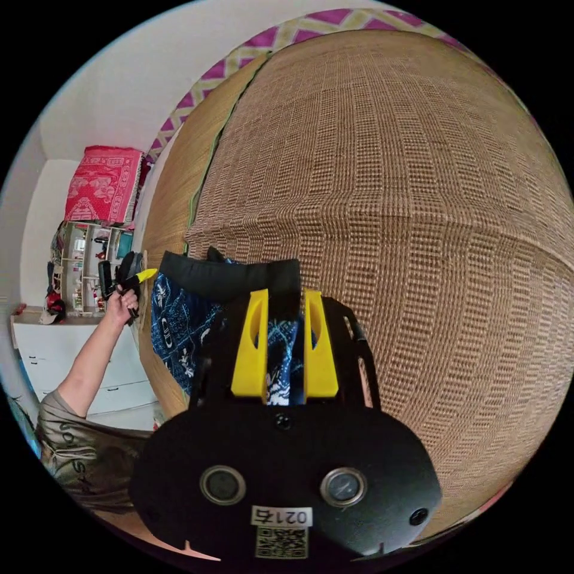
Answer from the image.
Measured from the camera, point <159, 373> is 52.6 centimeters away.
The range from the camera to point <266, 256> is 21.3 centimeters.
Of point <204, 179> and point <361, 318>, the camera is closer to point <361, 318>.
Seen from the camera, point <186, 250> lies at a depth of 34.9 centimeters.
Point <186, 252> sits 34.9 centimeters from the camera.
